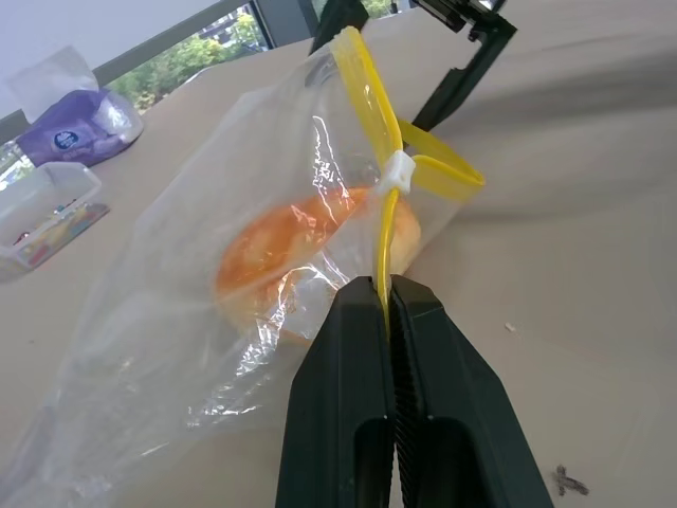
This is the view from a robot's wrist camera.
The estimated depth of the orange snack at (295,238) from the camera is 177 mm.
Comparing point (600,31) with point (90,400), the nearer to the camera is point (90,400).
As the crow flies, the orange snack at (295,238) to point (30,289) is 240 mm.
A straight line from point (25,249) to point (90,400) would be 215 mm long.
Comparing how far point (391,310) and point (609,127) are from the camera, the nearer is point (391,310).
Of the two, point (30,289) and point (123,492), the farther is point (30,289).
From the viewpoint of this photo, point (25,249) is 327 mm away.
